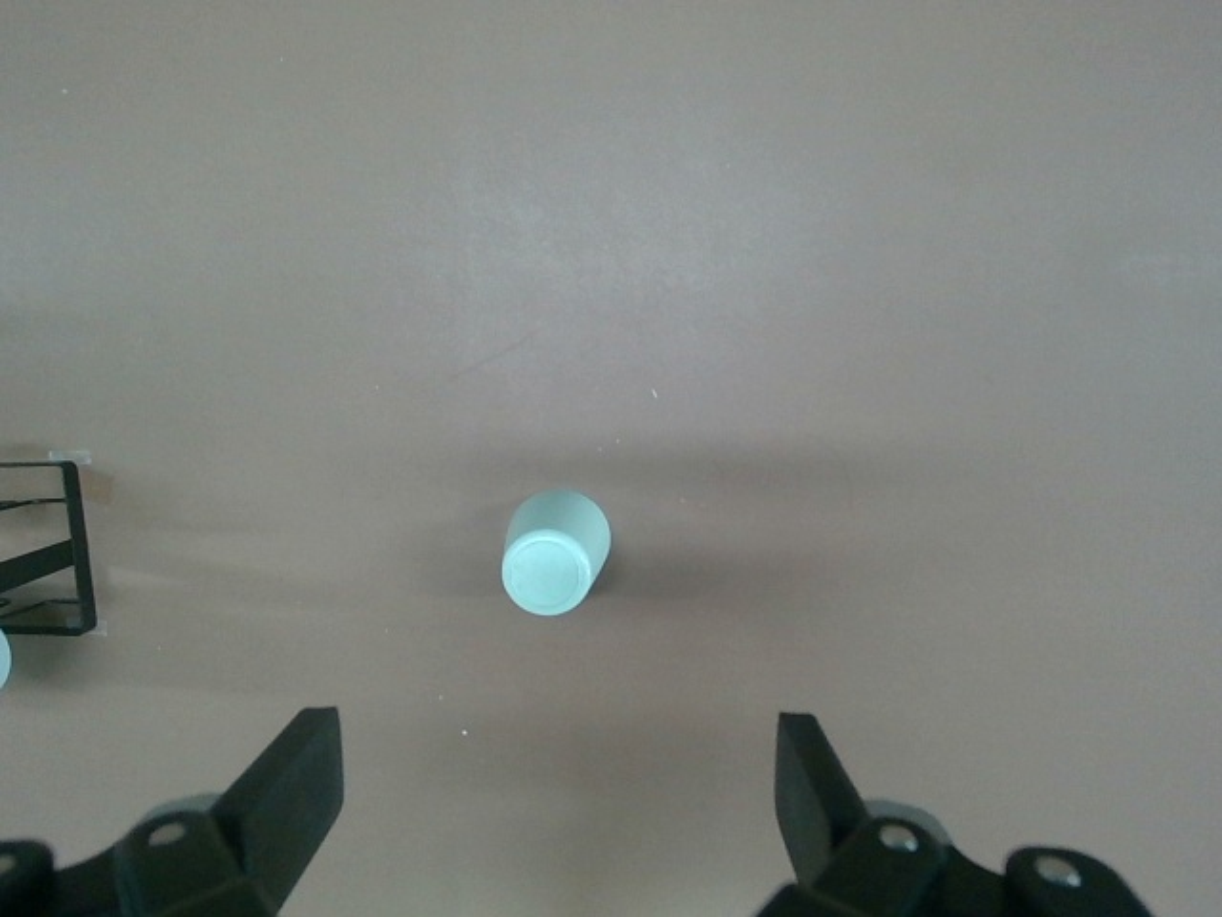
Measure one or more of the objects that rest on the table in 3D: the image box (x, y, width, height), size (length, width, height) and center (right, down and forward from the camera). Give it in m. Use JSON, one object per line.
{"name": "light blue cup", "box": [502, 489, 109, 126], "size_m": [0.067, 0.064, 0.086], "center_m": [-0.034, 0.058, 0.499]}

